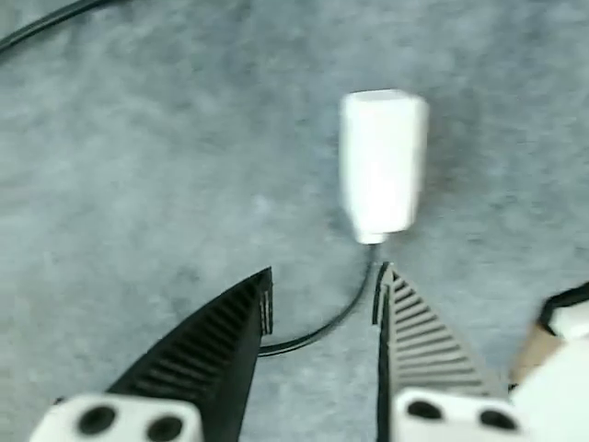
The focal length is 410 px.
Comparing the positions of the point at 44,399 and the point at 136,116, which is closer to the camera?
the point at 136,116

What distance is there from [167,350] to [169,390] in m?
0.012

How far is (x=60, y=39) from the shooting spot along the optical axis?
0.533 feet

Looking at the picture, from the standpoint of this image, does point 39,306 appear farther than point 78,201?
Yes

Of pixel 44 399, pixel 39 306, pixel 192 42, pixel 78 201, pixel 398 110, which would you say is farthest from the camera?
pixel 44 399

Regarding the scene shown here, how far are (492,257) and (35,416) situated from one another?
0.895 ft

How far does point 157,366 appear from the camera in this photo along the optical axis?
3.45 inches

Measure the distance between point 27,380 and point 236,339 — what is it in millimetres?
208

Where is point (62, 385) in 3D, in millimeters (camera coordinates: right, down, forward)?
(-132, 93, 238)

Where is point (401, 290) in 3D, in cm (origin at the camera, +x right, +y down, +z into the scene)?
(3.0, 1.9, 11.5)

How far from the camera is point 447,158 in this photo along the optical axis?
0.165 metres

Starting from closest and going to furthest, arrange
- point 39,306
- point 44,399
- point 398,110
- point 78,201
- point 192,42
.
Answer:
point 398,110 → point 192,42 → point 78,201 → point 39,306 → point 44,399

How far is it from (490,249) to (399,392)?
118 millimetres

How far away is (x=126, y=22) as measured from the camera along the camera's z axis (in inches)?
6.19

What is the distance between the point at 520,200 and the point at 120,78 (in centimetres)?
16.7

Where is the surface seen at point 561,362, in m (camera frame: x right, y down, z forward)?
(0.114, 0.060, 0.177)

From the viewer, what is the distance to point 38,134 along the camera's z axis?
0.589ft

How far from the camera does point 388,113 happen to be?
0.446ft

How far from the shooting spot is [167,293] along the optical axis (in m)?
0.204

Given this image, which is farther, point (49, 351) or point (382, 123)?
point (49, 351)

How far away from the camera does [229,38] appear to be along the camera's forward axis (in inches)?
6.12

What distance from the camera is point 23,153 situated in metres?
0.184

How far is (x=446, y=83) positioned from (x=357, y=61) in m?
0.034
